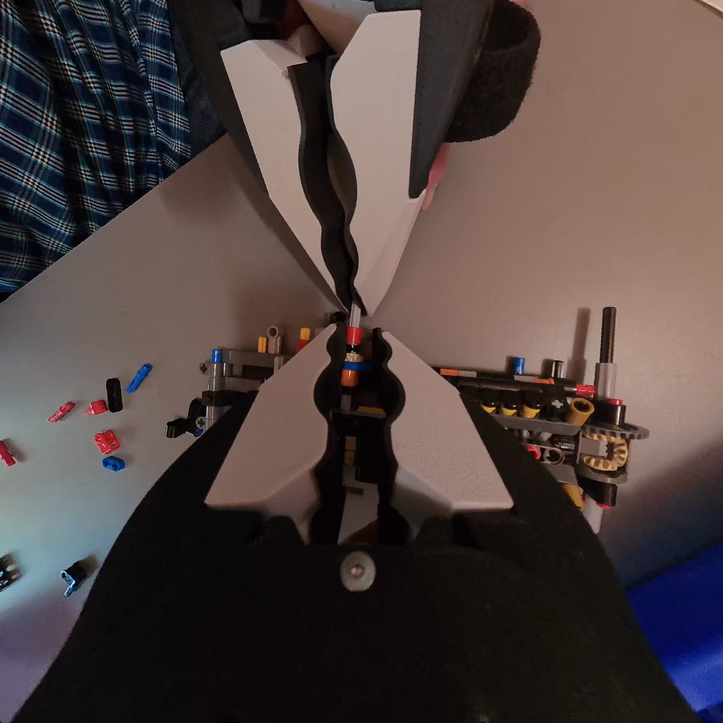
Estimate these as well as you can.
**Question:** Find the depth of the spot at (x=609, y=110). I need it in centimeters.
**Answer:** 13.3 cm

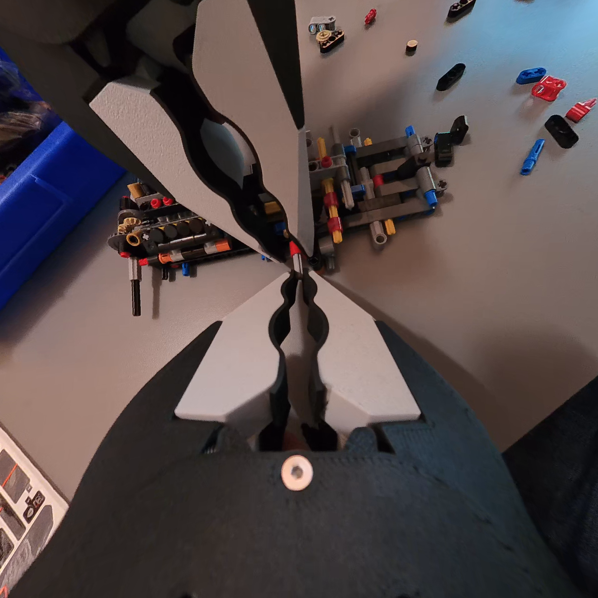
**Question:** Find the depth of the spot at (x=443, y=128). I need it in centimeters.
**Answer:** 17.2 cm

